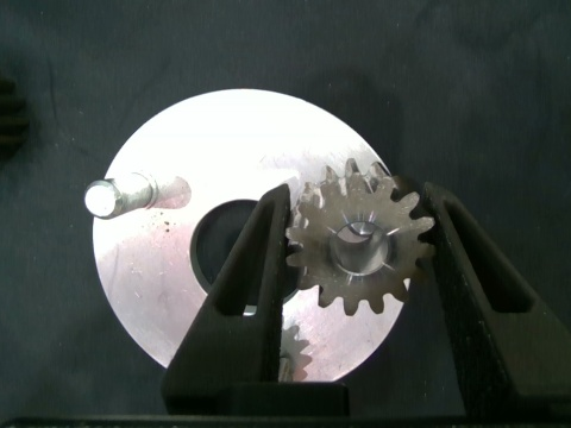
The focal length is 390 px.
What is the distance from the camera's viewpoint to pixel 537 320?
2.73 inches

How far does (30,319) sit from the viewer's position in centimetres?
19.7

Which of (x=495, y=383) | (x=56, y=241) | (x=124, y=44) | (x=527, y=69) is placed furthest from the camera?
(x=56, y=241)

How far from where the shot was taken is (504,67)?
0.139 m

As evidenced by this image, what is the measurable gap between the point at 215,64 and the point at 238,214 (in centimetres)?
6.2

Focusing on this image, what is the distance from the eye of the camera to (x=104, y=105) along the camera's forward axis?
0.168m

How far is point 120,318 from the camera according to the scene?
181 millimetres

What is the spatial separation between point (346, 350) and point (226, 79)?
0.126 metres

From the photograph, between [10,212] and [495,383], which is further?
[10,212]

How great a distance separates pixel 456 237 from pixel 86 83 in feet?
0.515

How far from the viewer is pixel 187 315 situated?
17.2 cm

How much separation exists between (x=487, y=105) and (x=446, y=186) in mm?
35

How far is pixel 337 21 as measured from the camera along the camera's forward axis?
0.479 feet

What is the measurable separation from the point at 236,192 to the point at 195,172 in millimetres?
18

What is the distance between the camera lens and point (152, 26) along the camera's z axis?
0.158 metres

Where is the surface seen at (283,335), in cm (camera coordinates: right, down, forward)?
(0.0, 5.4, 17.2)

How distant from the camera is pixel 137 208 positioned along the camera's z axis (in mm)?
157

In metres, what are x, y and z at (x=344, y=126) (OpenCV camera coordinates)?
(0.022, -0.033, 0.145)

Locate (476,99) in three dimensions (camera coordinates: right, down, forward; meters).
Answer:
(0.074, -0.045, 0.143)

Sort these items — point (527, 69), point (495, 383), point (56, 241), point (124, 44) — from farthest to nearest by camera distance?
point (56, 241)
point (124, 44)
point (527, 69)
point (495, 383)

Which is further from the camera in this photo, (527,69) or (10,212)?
(10,212)

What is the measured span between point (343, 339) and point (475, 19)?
0.139 m

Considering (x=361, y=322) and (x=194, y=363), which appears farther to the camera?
(x=361, y=322)
